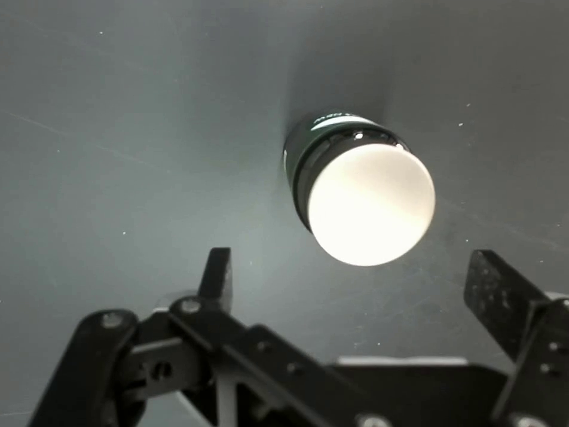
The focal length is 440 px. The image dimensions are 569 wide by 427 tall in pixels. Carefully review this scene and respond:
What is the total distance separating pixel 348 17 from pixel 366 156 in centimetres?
13.1

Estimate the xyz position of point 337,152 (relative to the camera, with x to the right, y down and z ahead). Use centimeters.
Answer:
(2.3, -2.6, 19.0)

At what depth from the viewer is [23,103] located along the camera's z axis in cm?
27.7

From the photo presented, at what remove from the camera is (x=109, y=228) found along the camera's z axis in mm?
306

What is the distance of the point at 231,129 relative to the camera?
289 millimetres

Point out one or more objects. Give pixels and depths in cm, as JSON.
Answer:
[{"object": "bottle", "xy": [327, 139], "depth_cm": 21.2}]

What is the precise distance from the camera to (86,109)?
0.918ft

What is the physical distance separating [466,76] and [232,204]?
17.5 cm

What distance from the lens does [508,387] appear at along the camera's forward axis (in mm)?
80

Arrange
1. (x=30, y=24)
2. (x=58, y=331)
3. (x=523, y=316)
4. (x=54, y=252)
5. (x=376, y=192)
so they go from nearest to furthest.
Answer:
(x=523, y=316), (x=376, y=192), (x=30, y=24), (x=54, y=252), (x=58, y=331)

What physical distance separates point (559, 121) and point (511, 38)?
0.066 meters

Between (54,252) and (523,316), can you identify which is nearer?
(523,316)

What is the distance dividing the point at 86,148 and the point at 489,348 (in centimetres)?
33.8

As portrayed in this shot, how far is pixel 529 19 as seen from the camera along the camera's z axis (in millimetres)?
278

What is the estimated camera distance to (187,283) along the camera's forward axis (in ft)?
1.061

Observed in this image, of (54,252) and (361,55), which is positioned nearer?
(361,55)

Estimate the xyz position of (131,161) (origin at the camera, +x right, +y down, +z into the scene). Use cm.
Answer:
(-10.3, -3.5, 29.2)

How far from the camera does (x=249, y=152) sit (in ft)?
0.968
